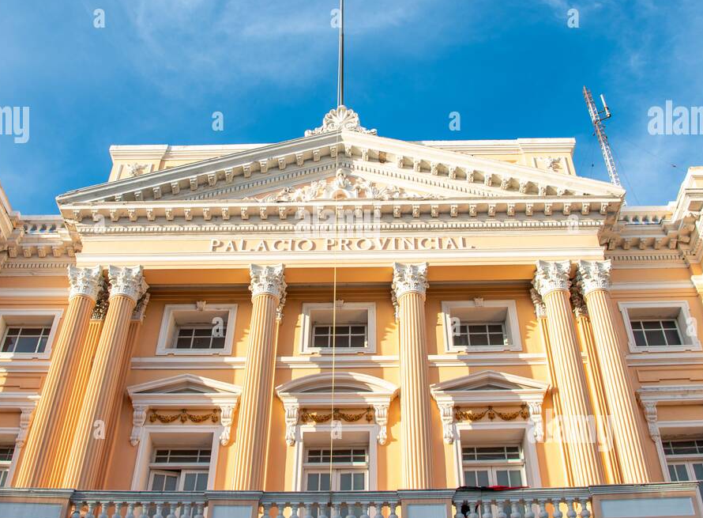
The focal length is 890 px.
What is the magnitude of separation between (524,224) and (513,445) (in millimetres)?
5615

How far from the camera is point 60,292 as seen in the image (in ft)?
74.6

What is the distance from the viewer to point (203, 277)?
21896mm

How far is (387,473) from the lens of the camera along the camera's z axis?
1883cm

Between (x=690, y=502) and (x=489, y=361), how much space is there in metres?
6.36

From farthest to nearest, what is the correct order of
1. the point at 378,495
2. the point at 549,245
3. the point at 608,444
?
the point at 549,245
the point at 608,444
the point at 378,495

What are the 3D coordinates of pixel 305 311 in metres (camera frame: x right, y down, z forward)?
(-1.14, 1.31, 21.97)

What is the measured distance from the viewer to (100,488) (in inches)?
710

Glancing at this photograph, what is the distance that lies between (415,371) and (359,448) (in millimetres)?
2136

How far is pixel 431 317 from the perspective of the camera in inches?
858

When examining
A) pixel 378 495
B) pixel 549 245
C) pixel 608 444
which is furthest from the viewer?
pixel 549 245

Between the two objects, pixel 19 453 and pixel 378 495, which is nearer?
pixel 378 495

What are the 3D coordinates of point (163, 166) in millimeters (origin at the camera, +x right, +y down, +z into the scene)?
(-5233, -2578, 24786)

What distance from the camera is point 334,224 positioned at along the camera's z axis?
876 inches

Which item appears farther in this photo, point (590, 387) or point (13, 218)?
point (13, 218)

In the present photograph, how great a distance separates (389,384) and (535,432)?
3.35m

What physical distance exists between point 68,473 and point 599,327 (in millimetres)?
11821

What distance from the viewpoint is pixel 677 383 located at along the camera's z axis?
20379 millimetres

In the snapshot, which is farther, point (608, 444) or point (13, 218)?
point (13, 218)

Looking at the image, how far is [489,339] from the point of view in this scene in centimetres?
2188

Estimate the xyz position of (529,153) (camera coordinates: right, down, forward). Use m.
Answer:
(4.94, -2.92, 24.84)

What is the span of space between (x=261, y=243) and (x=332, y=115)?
5094 millimetres

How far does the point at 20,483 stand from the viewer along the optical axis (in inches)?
682
